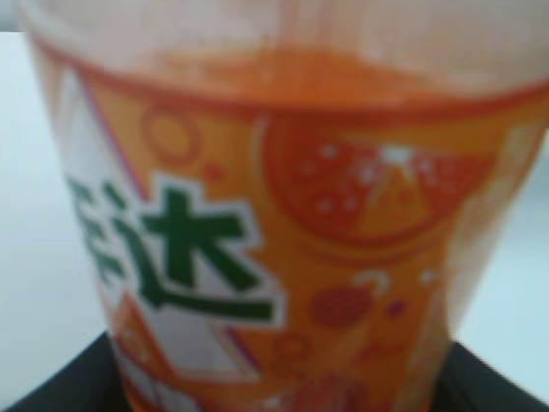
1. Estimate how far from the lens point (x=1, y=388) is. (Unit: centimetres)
roughly 16.6 cm
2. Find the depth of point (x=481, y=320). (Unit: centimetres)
roughly 19.9 cm
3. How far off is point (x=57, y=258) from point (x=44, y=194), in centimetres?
roughly 5.0 cm
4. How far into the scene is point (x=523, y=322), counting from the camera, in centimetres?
roughly 19.9 cm
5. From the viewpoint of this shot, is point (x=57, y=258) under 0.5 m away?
yes
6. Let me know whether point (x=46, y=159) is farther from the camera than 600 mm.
no
